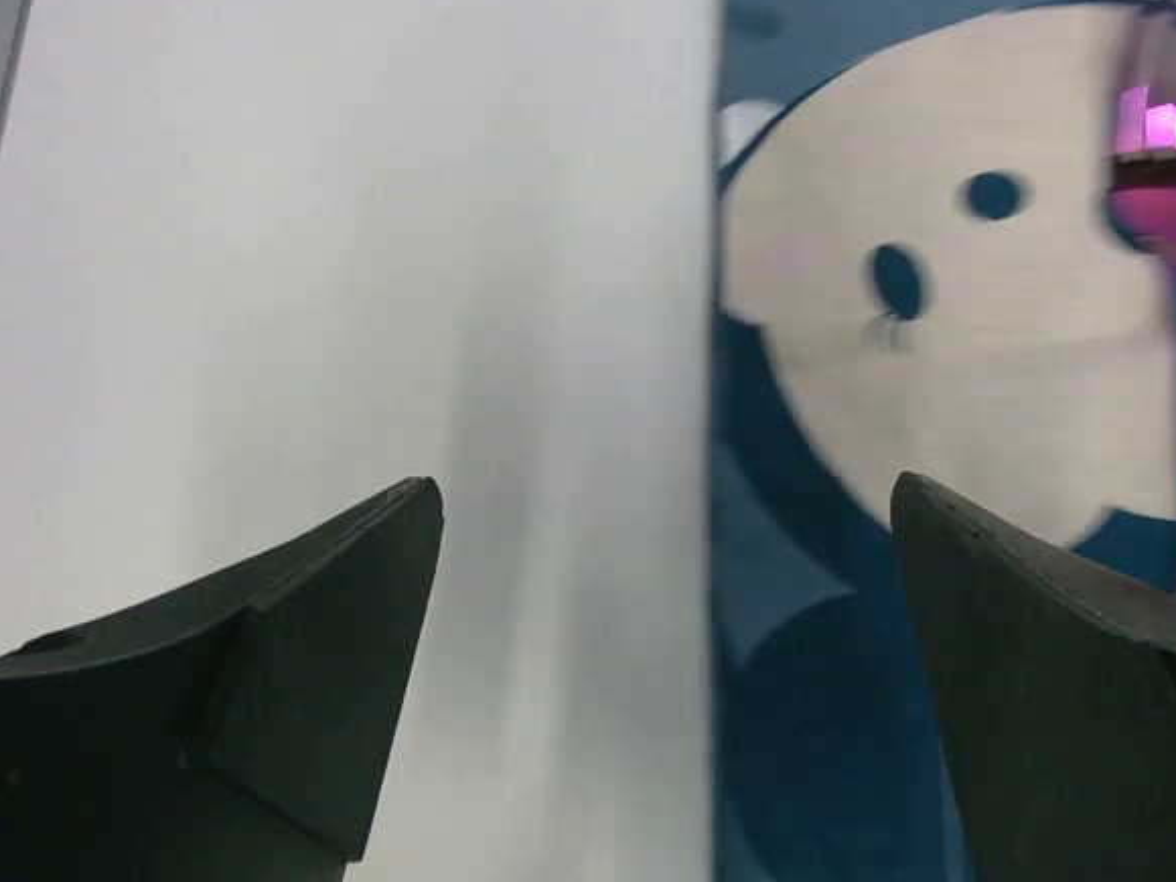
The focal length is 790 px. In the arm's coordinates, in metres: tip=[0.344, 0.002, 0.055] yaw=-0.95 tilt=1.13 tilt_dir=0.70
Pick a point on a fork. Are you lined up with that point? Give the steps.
Fork: at (1170, 132)
Where the gripper would land if it went straight down: (690, 519)
Gap right in the picture ≈ 0.114 m
Gap up in the picture ≈ 0.087 m
Picture right, in the arm's axes = (cos(yaw), sin(yaw)) = (cos(-0.95), sin(-0.95)) = (0.582, -0.813)
Picture up, in the arm's axes = (-sin(yaw), cos(yaw)) = (0.813, 0.582)
Move = gap right × picture right + gap up × picture up = 0.114 × (0.582, -0.813) + 0.087 × (0.813, 0.582) = (0.137, -0.042) m
Target = tip + move = (0.344, 0.002) + (0.137, -0.042) = (0.481, -0.040) m
Distance to move = √(0.137² + (-0.042)²) = 0.143 m
Lined up (within 0.02 m)? 0.143 ≥ 0.02, so no
